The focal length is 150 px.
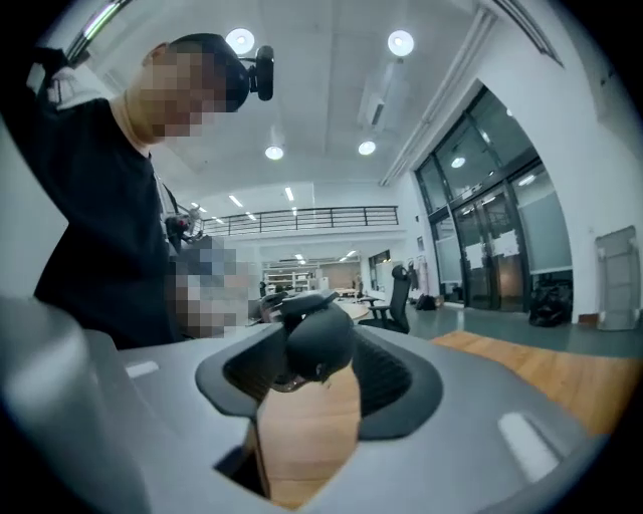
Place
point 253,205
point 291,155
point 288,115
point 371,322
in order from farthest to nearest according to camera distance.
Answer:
point 253,205 → point 291,155 → point 288,115 → point 371,322

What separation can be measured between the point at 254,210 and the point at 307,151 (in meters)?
2.775

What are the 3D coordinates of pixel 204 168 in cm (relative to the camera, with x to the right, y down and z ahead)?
(-348.2, -257.2, 359.8)

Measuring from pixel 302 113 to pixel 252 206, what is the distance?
346.5 cm

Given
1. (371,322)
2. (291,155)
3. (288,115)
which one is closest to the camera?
(371,322)

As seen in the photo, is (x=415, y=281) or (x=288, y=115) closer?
(x=288, y=115)

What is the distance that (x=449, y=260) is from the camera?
3.128 m

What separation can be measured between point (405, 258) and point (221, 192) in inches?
255.86

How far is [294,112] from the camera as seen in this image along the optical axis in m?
2.750

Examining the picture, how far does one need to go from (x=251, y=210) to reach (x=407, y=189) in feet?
17.380

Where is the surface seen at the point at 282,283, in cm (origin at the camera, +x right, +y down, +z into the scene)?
(-118.9, 100.6, 481.3)

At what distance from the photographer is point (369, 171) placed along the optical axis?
454.8cm

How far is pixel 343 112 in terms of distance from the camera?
2.842 m

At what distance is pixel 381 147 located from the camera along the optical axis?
370.4 centimetres

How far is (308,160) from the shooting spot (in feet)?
13.428

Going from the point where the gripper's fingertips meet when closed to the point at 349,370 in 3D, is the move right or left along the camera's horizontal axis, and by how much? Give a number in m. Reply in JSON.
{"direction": "right", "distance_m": 0.128}

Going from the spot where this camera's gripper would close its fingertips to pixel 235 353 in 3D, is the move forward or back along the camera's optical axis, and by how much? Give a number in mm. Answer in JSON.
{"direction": "back", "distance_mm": 51}

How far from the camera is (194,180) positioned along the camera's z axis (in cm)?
385.8

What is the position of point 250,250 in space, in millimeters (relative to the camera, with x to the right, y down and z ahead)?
(-2192, -74, 4606)

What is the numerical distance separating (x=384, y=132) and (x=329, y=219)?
299.2 cm

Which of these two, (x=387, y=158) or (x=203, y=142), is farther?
(x=387, y=158)

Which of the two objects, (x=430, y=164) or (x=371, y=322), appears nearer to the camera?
(x=371, y=322)

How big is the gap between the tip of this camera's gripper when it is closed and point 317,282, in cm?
444.9

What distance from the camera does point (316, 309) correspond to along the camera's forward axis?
16.4cm

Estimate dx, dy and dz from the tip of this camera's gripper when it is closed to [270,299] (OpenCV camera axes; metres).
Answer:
(-0.067, 0.019, 0.114)

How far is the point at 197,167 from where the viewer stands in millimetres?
3489

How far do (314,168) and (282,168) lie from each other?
98.8cm
